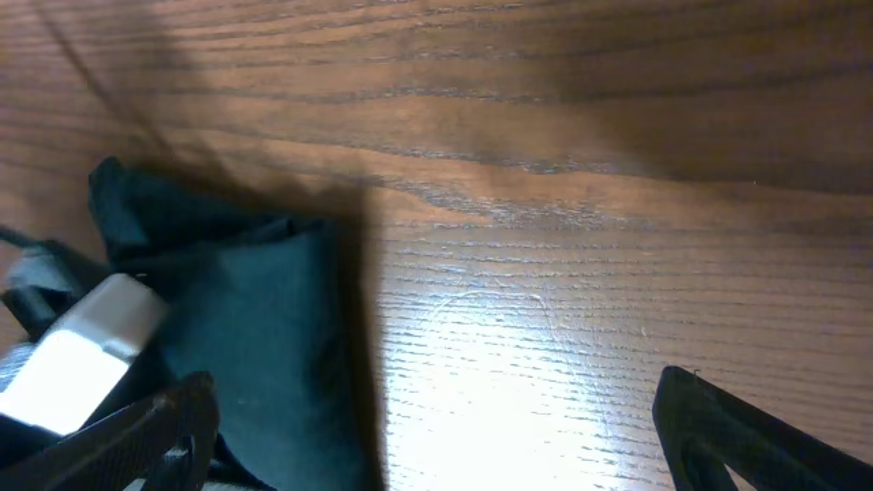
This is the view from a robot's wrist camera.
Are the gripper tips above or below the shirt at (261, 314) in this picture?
below
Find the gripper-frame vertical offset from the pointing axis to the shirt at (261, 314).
down: 32 mm
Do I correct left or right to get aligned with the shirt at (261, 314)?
left
